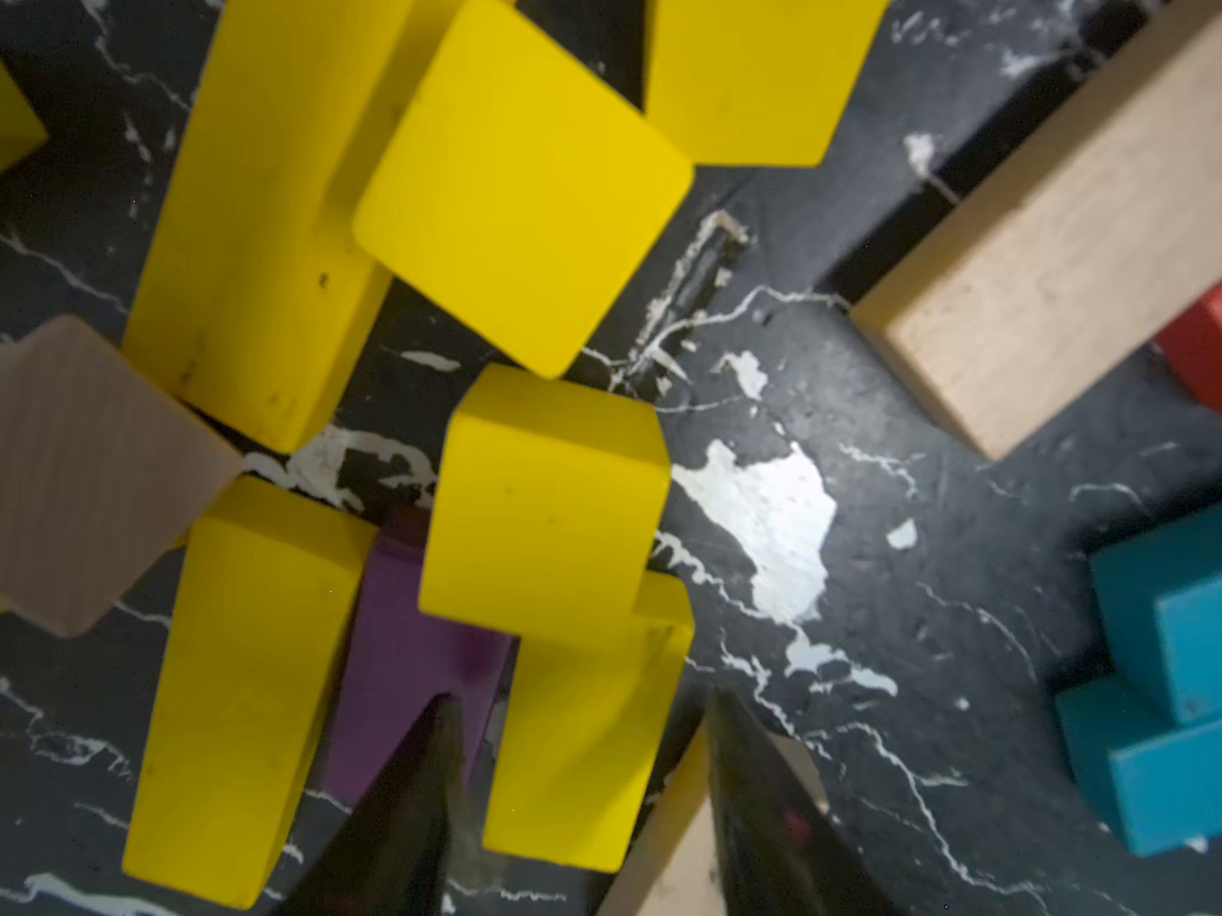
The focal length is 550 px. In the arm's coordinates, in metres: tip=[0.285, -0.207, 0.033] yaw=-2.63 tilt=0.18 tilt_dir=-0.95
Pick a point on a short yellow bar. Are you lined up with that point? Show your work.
Short yellow bar: pixel (588, 750)
Spot straight below the gripper: (591, 693)
Offset right in the image ≈ -0.001 m
Offset up in the image ≈ -0.013 m
Image right, in the arm's axes = (cos(yaw), sin(yaw)) = (cos(-2.63), sin(-2.63)) = (-0.872, -0.490)
Image up, in the arm's axes = (-sin(yaw), cos(yaw)) = (0.490, -0.872)
Move = offset right × image right + offset up × image up = -0.001 × (-0.872, -0.490) + (-0.013) × (0.490, -0.872) = (-0.005, 0.012) m
Target = tip + move = (0.285, -0.207) + (-0.005, 0.012) = (0.280, -0.195) m
Length of the move = √((-0.005)² + 0.012²) = 0.013 m
Lined up (within 0.02 m)? 0.013 < 0.02, so yes
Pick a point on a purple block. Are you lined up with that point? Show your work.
Purple block: pixel (407, 655)
Spot straight below the gripper: (591, 693)
Offset right in the image ≈ -0.034 m
Offset up in the image ≈ 0.007 m
Image right, in the arm's axes = (cos(yaw), sin(yaw)) = (cos(-2.63), sin(-2.63)) = (-0.872, -0.490)
Image up, in the arm's axes = (-sin(yaw), cos(yaw)) = (0.490, -0.872)
Move = offset right × image right + offset up × image up = -0.034 × (-0.872, -0.490) + 0.007 × (0.490, -0.872) = (0.033, 0.011) m
Target = tip + move = (0.285, -0.207) + (0.033, 0.011) = (0.318, -0.196) m
Length of the move = √(0.033² + 0.011²) = 0.035 m
Lined up (within 0.02 m)? 0.035 ≥ 0.02, so no
